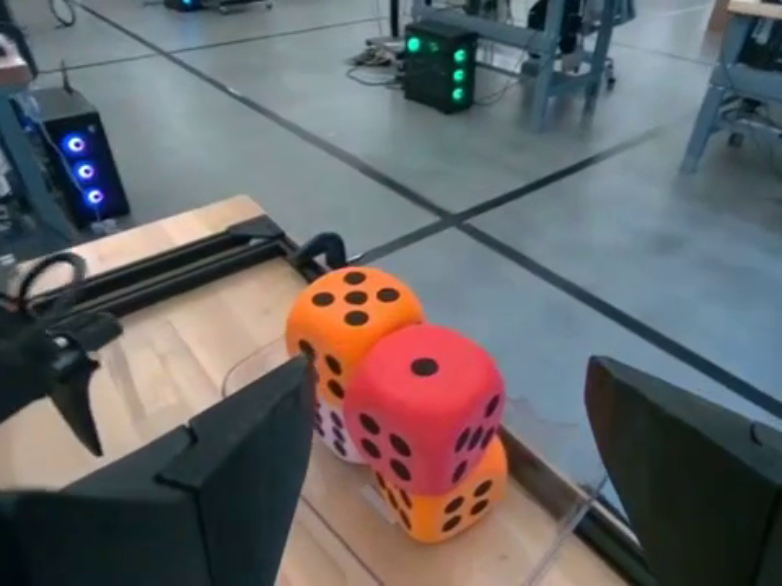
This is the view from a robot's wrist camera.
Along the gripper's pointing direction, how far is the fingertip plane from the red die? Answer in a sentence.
The gripper's remaining advance to be level with the red die is 16.6 cm.
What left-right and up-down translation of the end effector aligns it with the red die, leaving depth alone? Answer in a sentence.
The sideways and vertical offset from the gripper's axis to the red die is 0.3 cm to the left and 11.5 cm down.
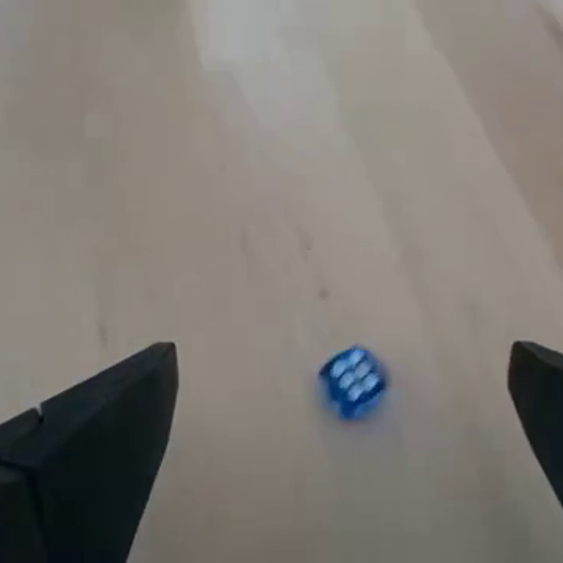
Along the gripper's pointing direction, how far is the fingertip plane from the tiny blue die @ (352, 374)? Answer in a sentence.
The gripper's remaining advance to be level with the tiny blue die @ (352, 374) is 2.2 cm.
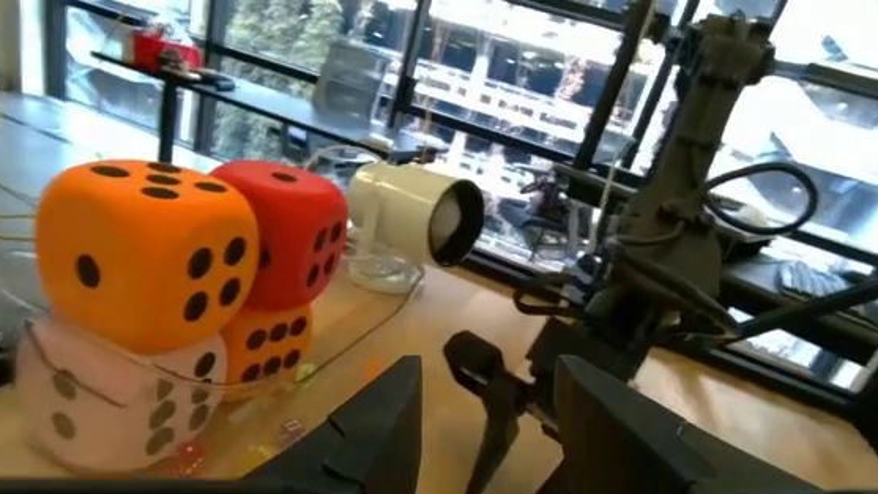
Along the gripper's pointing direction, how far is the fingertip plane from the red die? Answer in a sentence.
The gripper's remaining advance to be level with the red die is 23.4 cm.
